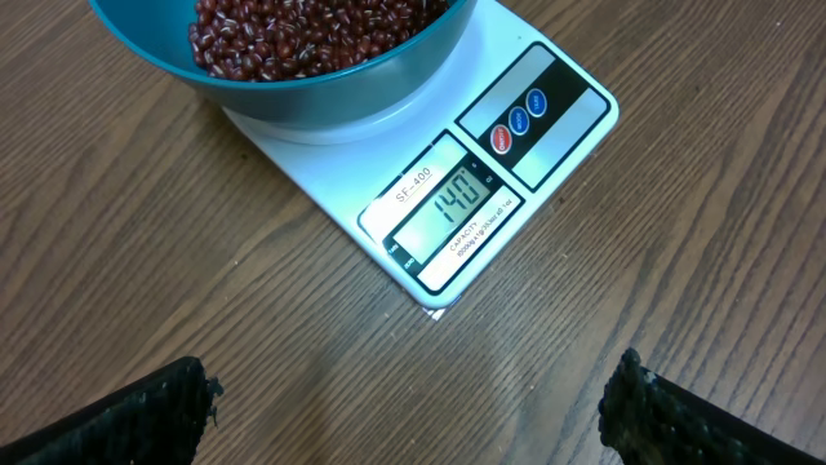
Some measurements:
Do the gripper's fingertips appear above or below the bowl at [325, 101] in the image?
below
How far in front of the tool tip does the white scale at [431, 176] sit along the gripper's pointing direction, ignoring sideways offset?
13.5 centimeters
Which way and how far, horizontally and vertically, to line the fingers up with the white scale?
0.9 centimeters right and 0.4 centimeters up
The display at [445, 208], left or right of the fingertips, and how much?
1.6 centimeters right
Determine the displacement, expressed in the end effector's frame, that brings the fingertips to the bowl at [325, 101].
3.2 centimeters left, 4.8 centimeters up and 9.1 centimeters forward
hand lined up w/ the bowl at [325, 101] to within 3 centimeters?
no
